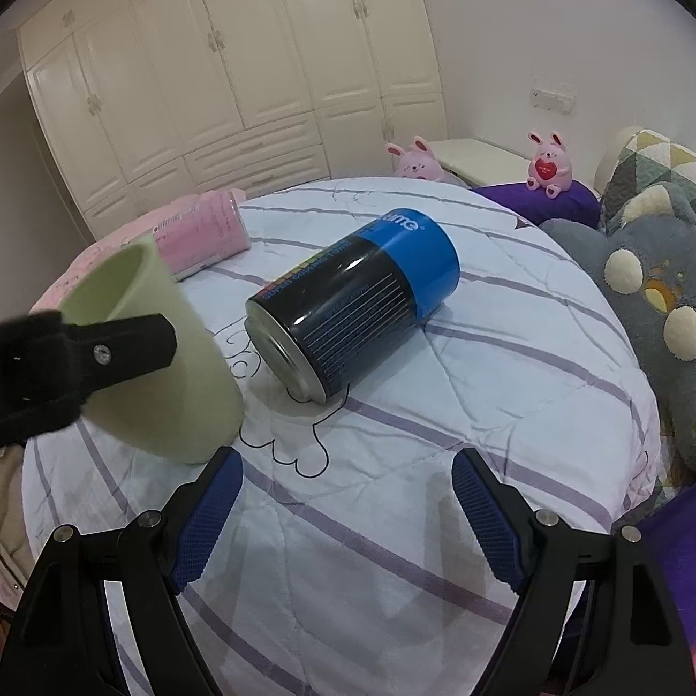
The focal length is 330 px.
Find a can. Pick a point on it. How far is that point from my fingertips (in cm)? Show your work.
Where the fingertips would meet: at (348, 458), depth ≈ 12.9 cm
Can: at (338, 312), depth ≈ 14.2 cm
Forward = object depth - fingertip depth = 14.2 - 12.9 = 1.3 cm
Right of the fingertips ≈ -0.4 cm
Down from the fingertips ≈ -6.0 cm
Total distance = sqrt(forward^2 + right^2 + down^2) = sqrt(1.3^2 + (-0.4)^2 + (-6.0)^2) = 6.2 cm
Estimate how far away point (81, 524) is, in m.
0.14
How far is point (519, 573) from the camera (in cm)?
5.8
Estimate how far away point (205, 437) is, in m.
0.15
